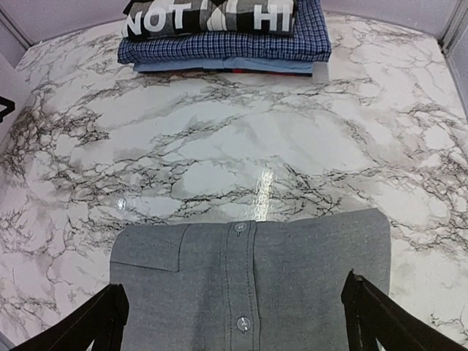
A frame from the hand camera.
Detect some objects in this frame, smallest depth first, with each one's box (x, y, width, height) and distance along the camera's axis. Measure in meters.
1. gray button-up shirt: [110, 210, 280, 141], 0.197 m
2. blue checkered folded shirt: [118, 0, 213, 64], 0.273 m
3. black folded printed shirt: [123, 0, 174, 40], 0.285 m
4. light blue folded shirt: [134, 58, 179, 17], 0.308 m

